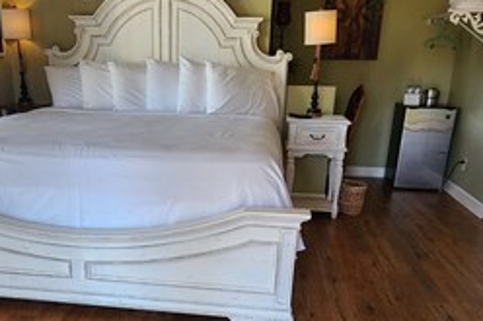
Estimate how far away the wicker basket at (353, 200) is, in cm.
403.9
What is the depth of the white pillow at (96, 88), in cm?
373.8
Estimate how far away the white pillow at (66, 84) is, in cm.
385.0
